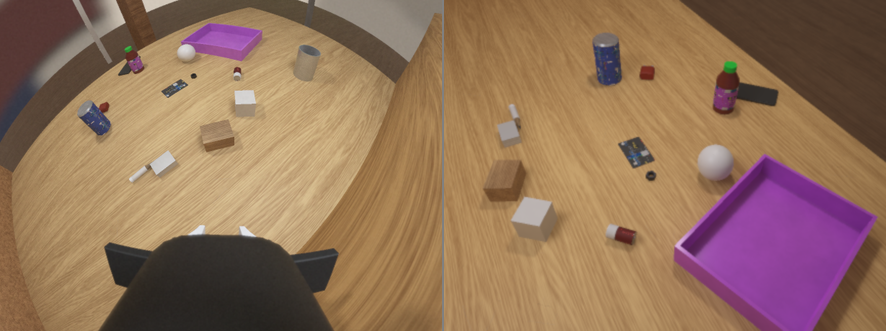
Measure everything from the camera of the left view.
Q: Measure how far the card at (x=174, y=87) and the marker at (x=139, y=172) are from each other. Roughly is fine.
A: About 32 centimeters.
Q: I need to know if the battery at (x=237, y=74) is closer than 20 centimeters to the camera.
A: Nope.
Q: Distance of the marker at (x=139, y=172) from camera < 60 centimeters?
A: Yep.
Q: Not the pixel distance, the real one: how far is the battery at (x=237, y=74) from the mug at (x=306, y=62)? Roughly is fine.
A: Just about 24 centimeters.
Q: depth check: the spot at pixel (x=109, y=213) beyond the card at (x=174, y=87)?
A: Nope.
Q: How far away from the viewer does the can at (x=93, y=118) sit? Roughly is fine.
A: Approximately 44 centimeters.
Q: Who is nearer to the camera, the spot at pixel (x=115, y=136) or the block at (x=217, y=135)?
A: The block at (x=217, y=135) sits closer.
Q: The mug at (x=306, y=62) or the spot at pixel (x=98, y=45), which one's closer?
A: I'd say the mug at (x=306, y=62).
